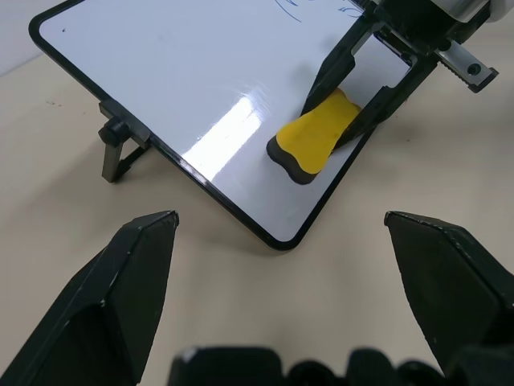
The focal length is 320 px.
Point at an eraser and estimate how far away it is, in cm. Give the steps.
Position in the image: (314, 141)
Opposite edges: (298, 117), (332, 149)
Apparent size = √((332 - 298)² + (149 - 117)²) = 47 px
True size ≈ 2.9 cm
Depth = focal length × true size / apparent size = 320 × 2.9 / 47 = 19.7 cm
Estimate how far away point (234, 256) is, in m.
0.20
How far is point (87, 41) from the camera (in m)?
0.18
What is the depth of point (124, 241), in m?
0.07
